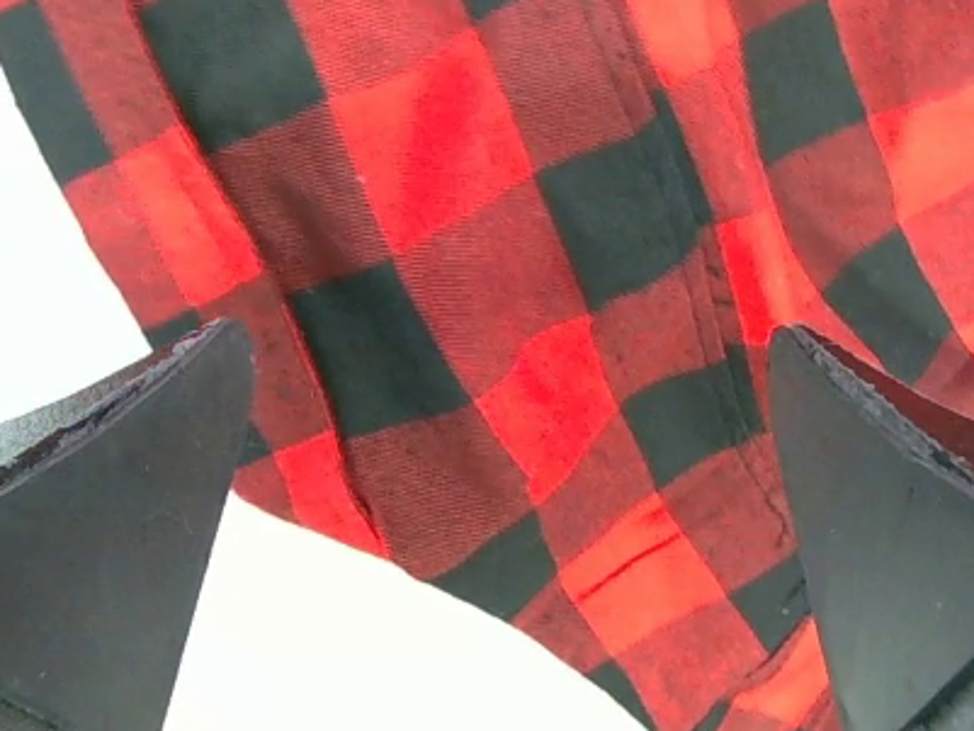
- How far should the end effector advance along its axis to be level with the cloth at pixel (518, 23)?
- 11.0 centimeters or so.
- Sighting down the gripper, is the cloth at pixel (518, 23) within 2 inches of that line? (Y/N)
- Y
